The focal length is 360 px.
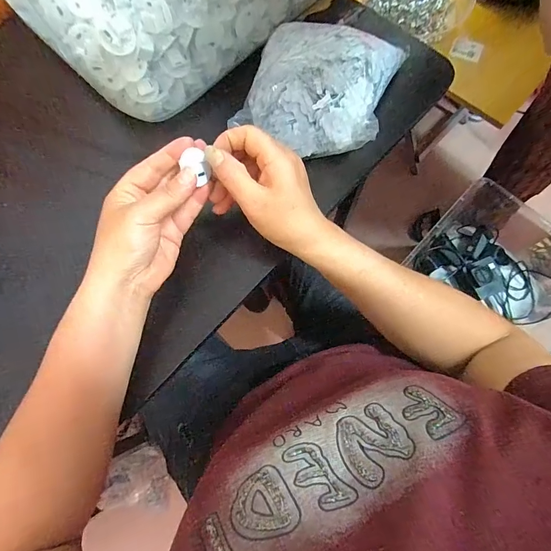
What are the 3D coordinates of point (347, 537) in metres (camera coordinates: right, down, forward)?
(0.037, 0.137, 0.187)

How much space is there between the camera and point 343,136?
385mm

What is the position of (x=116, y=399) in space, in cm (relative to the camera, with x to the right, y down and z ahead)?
(-13.6, 10.6, 30.6)

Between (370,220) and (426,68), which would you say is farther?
(370,220)

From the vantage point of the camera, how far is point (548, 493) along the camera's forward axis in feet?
0.577

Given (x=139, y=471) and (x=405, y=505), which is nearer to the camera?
(x=405, y=505)

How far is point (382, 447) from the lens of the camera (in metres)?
0.226

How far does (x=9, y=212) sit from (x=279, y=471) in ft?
1.347

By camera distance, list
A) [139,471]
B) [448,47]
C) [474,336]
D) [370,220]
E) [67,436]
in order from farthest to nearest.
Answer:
[370,220] > [139,471] > [448,47] > [474,336] > [67,436]

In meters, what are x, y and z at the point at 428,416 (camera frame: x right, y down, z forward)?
(0.099, 0.091, 0.233)

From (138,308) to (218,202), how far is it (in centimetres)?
12.4

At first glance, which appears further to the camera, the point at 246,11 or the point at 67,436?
the point at 246,11

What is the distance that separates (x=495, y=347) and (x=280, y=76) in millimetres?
352

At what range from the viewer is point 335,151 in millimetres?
391

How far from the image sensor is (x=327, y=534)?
0.193m

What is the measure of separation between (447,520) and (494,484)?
0.109 ft

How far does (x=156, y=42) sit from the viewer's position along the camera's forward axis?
33.3 cm

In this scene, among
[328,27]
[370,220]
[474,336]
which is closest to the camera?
[474,336]

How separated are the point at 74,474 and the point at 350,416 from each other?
0.210 meters

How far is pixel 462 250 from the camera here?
79.0 cm

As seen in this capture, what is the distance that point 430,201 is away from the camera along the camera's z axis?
114.9 centimetres

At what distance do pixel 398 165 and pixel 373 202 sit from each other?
13.4 centimetres

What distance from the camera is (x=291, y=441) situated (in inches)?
10.08
